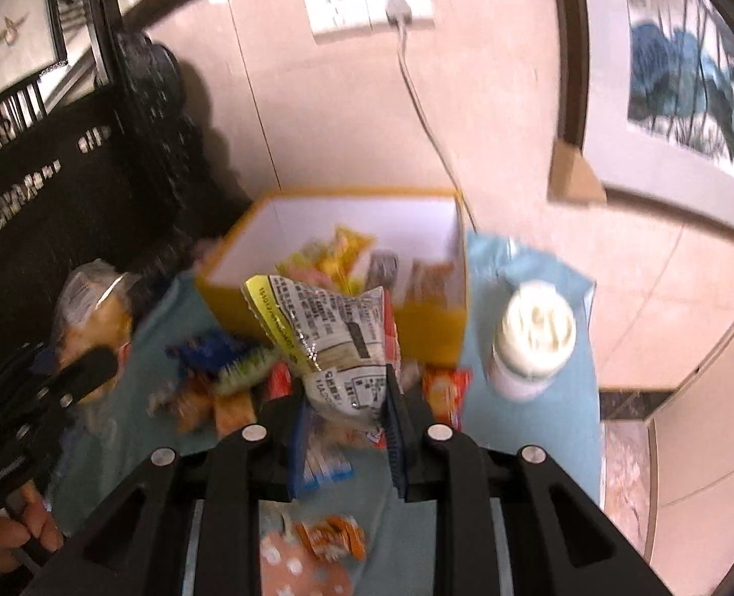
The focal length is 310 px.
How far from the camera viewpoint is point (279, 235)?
0.536 metres

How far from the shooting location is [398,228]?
48.7cm

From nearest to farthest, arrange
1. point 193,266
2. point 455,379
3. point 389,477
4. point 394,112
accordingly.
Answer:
point 389,477
point 455,379
point 394,112
point 193,266

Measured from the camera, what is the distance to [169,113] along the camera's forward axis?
0.367 meters

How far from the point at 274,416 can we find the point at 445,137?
44.2 cm

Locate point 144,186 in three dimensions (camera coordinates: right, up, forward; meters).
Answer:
(-0.407, 0.207, 0.440)

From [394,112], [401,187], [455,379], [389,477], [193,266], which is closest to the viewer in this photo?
[389,477]

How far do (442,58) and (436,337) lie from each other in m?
0.360

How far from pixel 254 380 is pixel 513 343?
27.5 cm

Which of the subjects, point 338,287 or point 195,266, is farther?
point 195,266

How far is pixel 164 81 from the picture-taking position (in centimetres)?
32.1

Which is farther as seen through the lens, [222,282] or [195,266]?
[195,266]

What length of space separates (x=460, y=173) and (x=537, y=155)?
12.7 centimetres

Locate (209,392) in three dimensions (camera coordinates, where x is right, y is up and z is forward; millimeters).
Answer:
(-193, -119, 338)

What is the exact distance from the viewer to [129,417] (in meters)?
0.340

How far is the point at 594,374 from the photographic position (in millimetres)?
323

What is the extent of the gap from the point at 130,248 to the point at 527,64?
691 millimetres

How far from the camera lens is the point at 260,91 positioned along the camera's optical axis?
40.3 cm

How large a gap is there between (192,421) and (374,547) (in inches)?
9.88

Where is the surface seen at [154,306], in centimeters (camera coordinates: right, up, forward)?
(-36.8, -1.5, 45.0)

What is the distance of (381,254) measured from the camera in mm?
494

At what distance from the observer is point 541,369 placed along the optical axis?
245 mm
